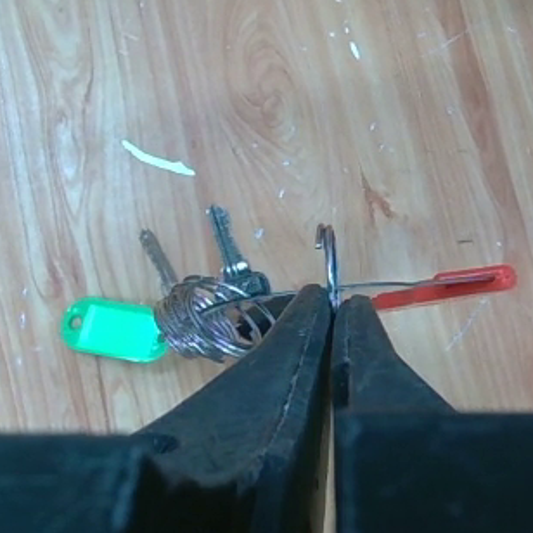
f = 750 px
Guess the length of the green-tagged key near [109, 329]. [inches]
1.6 inches

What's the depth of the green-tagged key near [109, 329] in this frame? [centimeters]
30.3 centimeters

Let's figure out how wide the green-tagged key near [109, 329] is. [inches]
0.9 inches

